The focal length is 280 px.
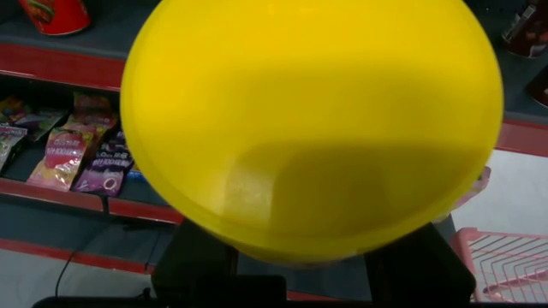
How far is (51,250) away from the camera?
0.985m

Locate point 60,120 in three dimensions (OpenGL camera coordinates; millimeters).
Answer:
(-610, 99, -803)

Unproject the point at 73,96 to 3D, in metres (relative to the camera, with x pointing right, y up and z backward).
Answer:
(-0.609, 0.178, -0.852)

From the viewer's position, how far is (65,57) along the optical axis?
1.142 ft

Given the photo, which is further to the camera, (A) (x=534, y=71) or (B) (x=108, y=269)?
(B) (x=108, y=269)

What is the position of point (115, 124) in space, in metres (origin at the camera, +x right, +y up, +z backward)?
(-0.459, 0.088, -0.816)

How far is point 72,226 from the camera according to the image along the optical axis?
1.016 m

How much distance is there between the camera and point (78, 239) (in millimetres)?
993

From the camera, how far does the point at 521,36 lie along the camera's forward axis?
1.439 feet

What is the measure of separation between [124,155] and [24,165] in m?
0.252

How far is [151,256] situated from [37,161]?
0.459 meters

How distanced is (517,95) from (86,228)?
124.1cm

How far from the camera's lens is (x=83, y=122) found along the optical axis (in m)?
0.795

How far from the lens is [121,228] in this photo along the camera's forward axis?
1020 mm

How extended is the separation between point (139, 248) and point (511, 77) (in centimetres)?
109.7

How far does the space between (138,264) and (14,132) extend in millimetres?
540

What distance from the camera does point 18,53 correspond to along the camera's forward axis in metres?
0.350

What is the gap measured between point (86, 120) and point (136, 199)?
312 millimetres

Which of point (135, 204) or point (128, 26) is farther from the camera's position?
point (135, 204)

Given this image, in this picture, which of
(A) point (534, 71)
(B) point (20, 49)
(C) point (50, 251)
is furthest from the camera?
(C) point (50, 251)

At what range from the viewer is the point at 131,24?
0.398 m

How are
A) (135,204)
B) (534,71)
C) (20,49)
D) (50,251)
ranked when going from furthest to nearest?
1. (50,251)
2. (135,204)
3. (534,71)
4. (20,49)

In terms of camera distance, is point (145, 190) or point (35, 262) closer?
point (145, 190)
